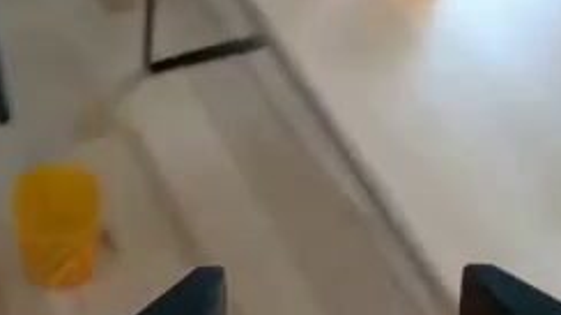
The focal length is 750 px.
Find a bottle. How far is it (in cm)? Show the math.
Position in the image: (58, 221)
Opposite edges: (15, 229), (102, 224)
Span in the image = sqrt((102 - 15)^2 + (229 - 224)^2) = 87 px
Real span ≈ 4.1 cm
Depth = focal length * real span / span in the image = 750 * 4.1 / 87 = 35.3 cm
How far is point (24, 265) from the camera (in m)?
0.392
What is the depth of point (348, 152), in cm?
31.0
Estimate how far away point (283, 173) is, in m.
0.473
